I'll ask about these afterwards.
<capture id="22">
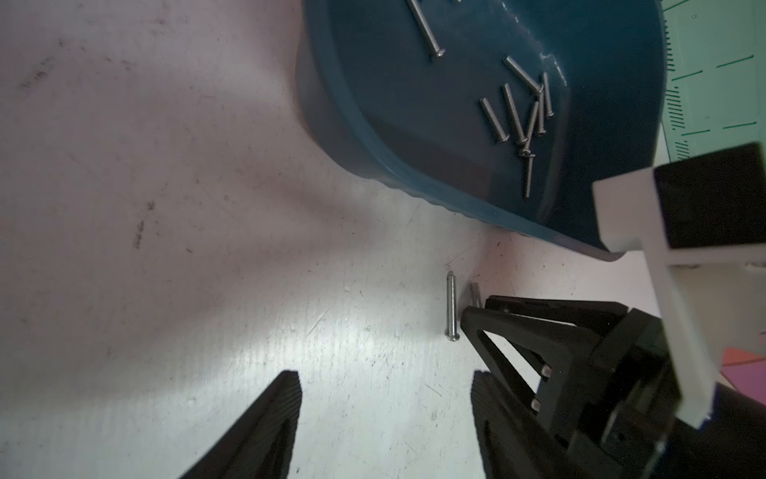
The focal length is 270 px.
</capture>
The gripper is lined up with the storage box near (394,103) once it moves 6 mm right and 82 mm up.
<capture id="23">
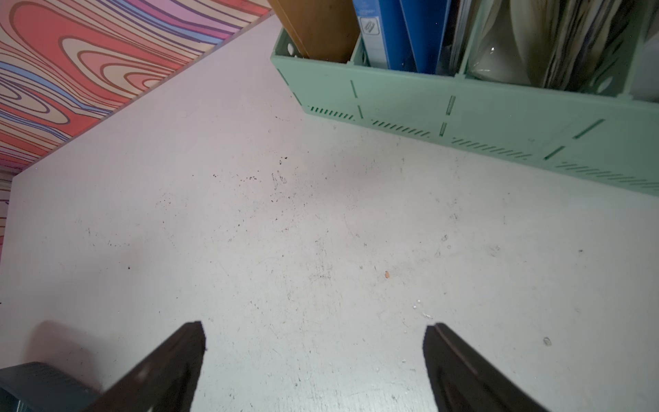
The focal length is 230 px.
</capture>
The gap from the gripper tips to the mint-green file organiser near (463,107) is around 175 mm.
